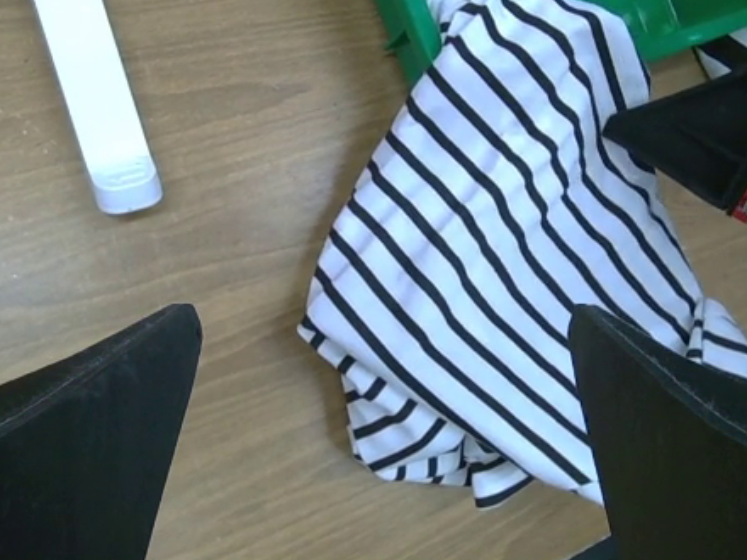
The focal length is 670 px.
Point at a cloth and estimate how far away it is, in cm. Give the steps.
Position in the image: (494, 216)
Opposite edges: (421, 80), (599, 500)
Span in pixels = sqrt((599 - 421)^2 + (500 - 80)^2) = 456 px
Real span: about 23.1 cm
Depth = focal length * real span / span in pixels = 670 * 23.1 / 456 = 33.9 cm
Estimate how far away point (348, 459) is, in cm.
36.2
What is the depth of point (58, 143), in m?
0.323
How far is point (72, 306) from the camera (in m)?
0.319
